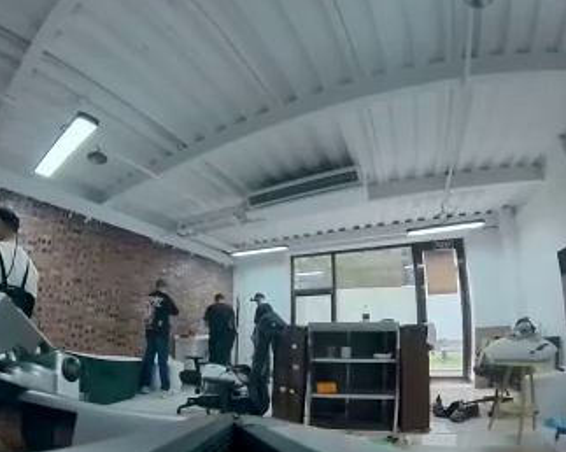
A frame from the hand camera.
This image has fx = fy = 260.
Input: Distance of point (34,148) from the lens (m)? Tell me briefly.
Output: 2.26 metres or so.
Input: Can you tell if point (76,249) is closer to the camera than point (284,293)? Reply YES or NO.
Output: YES
Input: Range to point (442,256) (m)? Tell me briefly.
Output: Somewhere near 4.75 metres.
Input: How far off is point (430,151) from whoever took this picture (m)? Tell me briefly.
Output: That's 2.98 metres.
